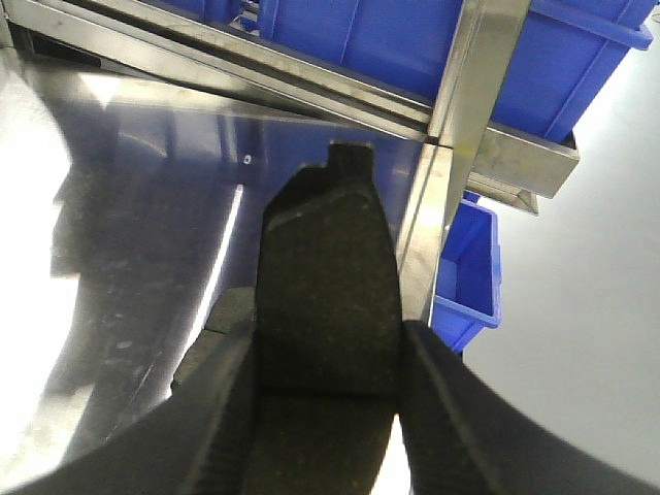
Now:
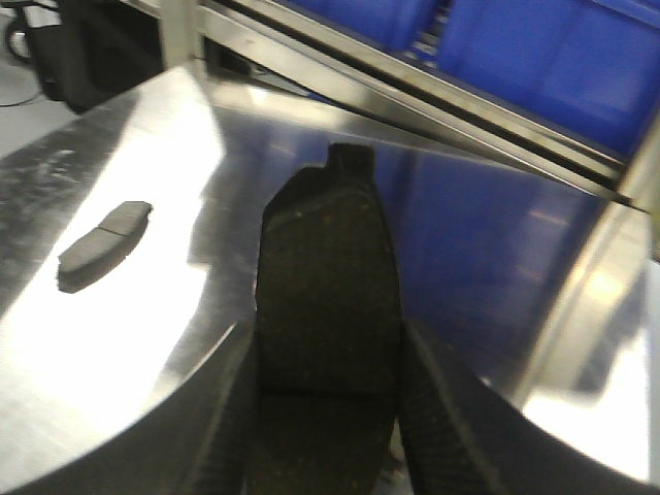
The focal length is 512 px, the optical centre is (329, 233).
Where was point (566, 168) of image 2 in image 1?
[384, 118]
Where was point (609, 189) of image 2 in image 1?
[422, 132]
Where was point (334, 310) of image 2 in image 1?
moved
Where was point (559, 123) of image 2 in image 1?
[376, 77]
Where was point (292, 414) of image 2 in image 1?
moved
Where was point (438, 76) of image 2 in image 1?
[258, 42]
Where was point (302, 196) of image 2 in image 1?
on the gripper
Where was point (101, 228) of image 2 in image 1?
out of view
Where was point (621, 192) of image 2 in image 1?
[429, 133]
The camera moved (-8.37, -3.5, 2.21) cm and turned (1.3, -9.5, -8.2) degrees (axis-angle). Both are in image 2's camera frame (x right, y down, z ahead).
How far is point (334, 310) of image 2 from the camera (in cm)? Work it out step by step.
In image 1: it moved, so can't triangulate
Depth ~ 11.2 cm
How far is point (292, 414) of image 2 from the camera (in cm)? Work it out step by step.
In image 1: it moved, so can't triangulate
Depth ~ 11.7 cm
